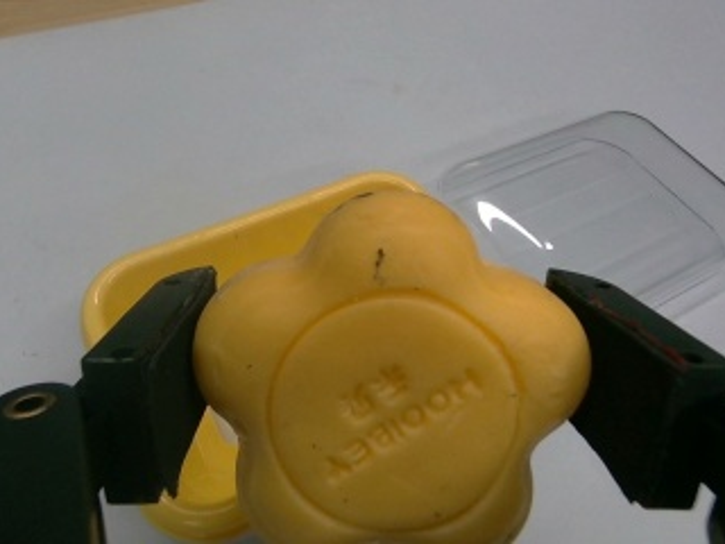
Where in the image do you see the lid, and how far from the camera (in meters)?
[601, 205], 0.252 meters

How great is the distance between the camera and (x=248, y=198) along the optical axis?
0.224 metres

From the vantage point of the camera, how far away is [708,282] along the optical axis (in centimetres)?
23.4

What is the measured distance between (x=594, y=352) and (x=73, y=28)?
1.066 feet

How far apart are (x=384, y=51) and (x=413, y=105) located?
5.1 centimetres

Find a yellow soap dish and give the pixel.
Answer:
(148, 277)

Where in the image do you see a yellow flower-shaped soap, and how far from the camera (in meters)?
(395, 386), 0.068 meters

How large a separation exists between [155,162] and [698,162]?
0.287 metres

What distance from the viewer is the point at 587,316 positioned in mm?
83

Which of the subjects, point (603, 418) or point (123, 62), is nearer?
point (603, 418)

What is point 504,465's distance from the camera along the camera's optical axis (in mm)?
70

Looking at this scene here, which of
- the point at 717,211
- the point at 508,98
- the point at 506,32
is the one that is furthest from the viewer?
the point at 506,32

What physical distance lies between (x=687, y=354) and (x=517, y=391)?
0.024 metres

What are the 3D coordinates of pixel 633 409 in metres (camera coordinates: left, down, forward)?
(-0.039, 0.020, 0.074)

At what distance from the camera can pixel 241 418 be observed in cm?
7.0

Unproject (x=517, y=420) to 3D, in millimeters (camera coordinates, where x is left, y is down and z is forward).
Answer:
(-22, 21, 71)

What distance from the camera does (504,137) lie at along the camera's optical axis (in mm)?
270

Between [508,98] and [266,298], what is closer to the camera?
[266,298]

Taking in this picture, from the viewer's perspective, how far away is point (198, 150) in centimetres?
23.6

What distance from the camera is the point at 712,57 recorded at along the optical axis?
342 millimetres
